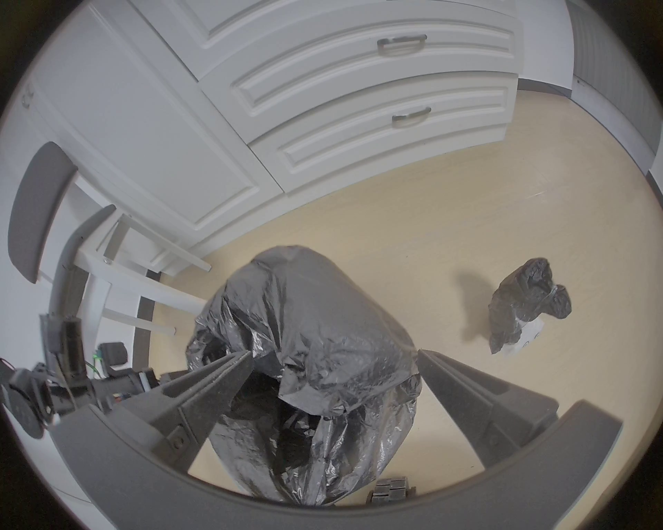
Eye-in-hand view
### Estimate, in the real 3D scene, the distance from the spot at pixel (443, 330) to the spot at pixel (375, 178). Measure in cm. Just the number.
45.7

### Could you estimate how far the spot at pixel (375, 178) is from the camera? Measure in cm. Just the number.
51.3

### Tell me how far into the scene the spot at pixel (279, 218) sits, measured from the camera. Measure in cm. Just the number.
59.2

### I want to know how far the spot at pixel (244, 285) is from the camera. Measure in cm. Just the number.
16.1

### distance from camera to the spot at pixel (209, 268)? Measure in cm. Just the number.
62.7

### Estimate the camera's range to the spot at pixel (339, 249). Measure in cm. Just the number.
45.4

### What distance separates the spot at pixel (311, 188) from the camera? Measure in cm. Just the number.
51.9

